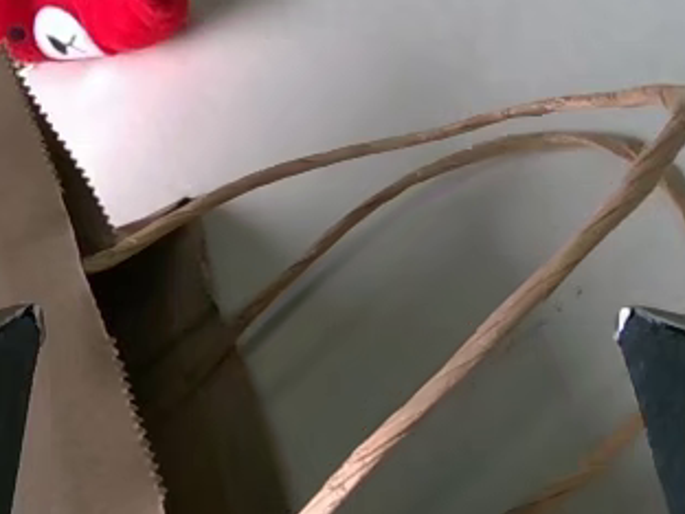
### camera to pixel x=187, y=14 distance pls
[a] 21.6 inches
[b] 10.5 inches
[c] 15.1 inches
b

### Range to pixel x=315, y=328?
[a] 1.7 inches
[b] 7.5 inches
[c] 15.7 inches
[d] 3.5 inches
b

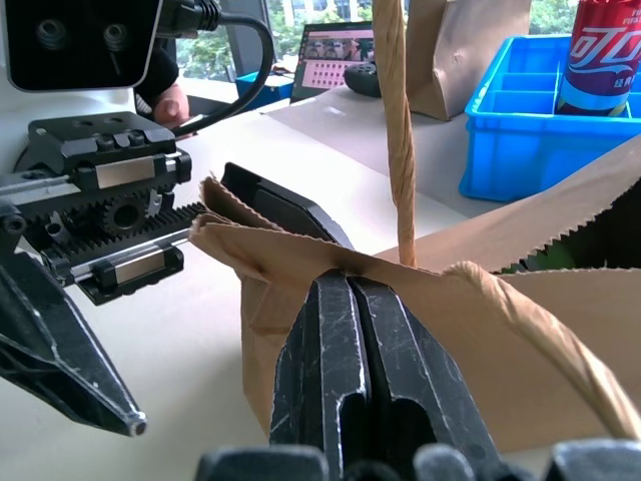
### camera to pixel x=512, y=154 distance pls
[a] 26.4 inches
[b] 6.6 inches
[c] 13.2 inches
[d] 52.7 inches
c

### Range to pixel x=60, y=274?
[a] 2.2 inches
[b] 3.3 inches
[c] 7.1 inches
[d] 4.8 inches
d

